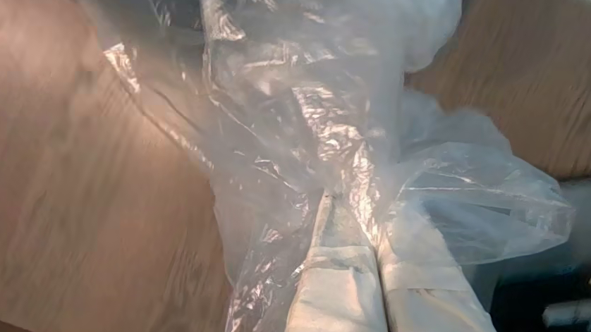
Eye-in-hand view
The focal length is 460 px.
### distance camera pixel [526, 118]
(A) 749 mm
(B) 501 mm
(A)

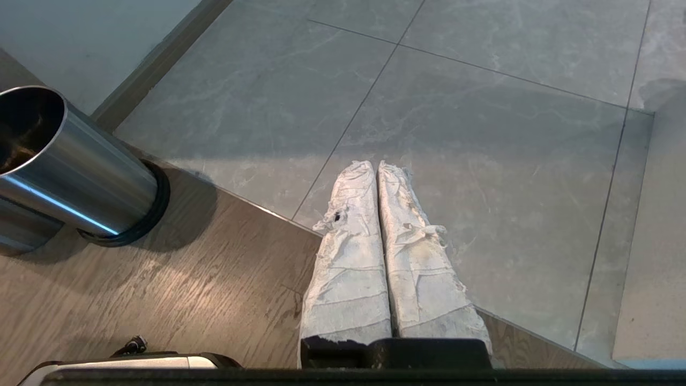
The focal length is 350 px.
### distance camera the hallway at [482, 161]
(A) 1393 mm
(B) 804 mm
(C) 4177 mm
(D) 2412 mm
(B)

